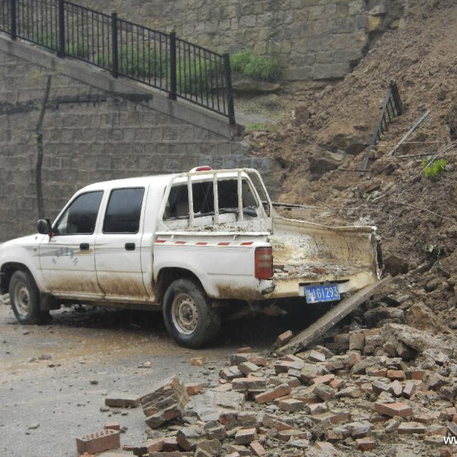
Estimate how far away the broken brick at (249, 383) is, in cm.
593.0
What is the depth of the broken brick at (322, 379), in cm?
594.9
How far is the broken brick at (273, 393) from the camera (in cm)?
574.2
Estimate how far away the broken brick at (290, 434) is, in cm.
489.1
